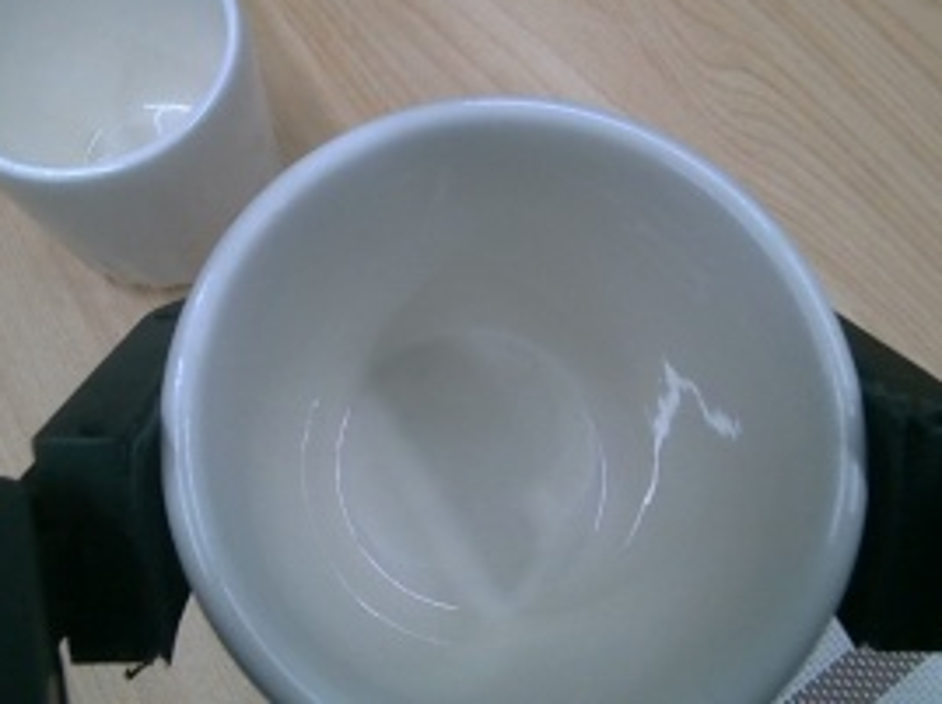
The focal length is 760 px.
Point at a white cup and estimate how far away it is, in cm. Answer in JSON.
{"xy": [516, 418], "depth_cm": 9.6}
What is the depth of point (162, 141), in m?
0.138
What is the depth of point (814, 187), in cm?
21.8
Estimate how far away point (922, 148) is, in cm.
22.3
